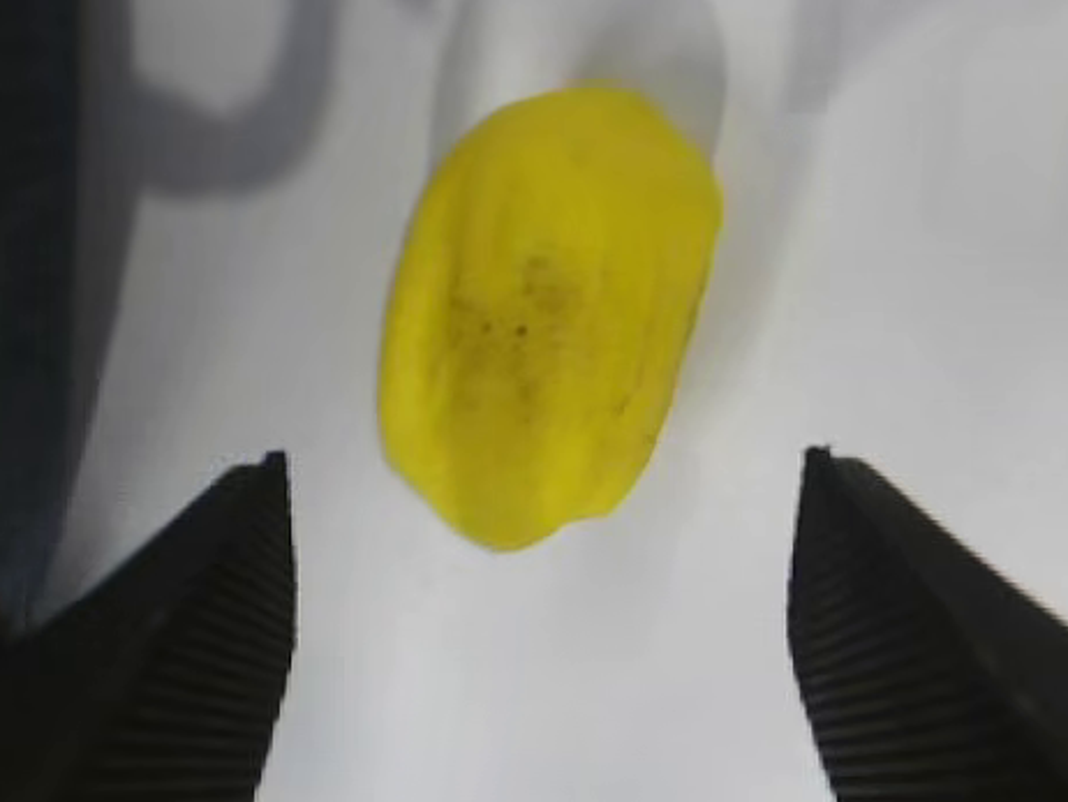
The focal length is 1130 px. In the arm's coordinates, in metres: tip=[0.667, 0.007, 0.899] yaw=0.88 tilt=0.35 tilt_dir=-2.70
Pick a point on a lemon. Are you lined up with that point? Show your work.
Lemon: pixel (549, 345)
Spot straight below the gripper: (583, 465)
Error right in the picture ≈ -0.004 m
Error up in the picture ≈ 0.016 m
Picture right, in the arm's axes = (cos(yaw), sin(yaw)) = (cos(0.88), sin(0.88)) = (0.637, 0.771)
Picture up, in the arm's axes = (-sin(yaw), cos(yaw)) = (-0.771, 0.637)
Move = error right × picture right + error up × picture up = -0.004 × (0.637, 0.771) + 0.016 × (-0.771, 0.637) = (-0.015, 0.007) m
Target = tip + move = (0.667, 0.007) + (-0.015, 0.007) = (0.652, 0.014) m
Distance to move = √((-0.015)² + 0.007²) = 0.017 m
Lined up (within 0.02 m)? 0.017 < 0.02, so yes
